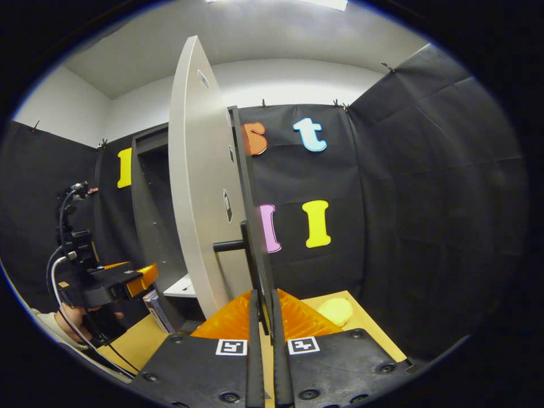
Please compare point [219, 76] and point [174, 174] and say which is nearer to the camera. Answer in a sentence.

Of point [219, 76] and point [174, 174], the lower depth value goes to point [174, 174].

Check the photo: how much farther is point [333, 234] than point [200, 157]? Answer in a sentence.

Along the optical axis, point [333, 234] is offset behind point [200, 157] by 791 millimeters.

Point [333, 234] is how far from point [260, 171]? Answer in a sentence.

Measured in 3D, the distance from point [260, 171] to point [333, 234] is 536 millimeters.

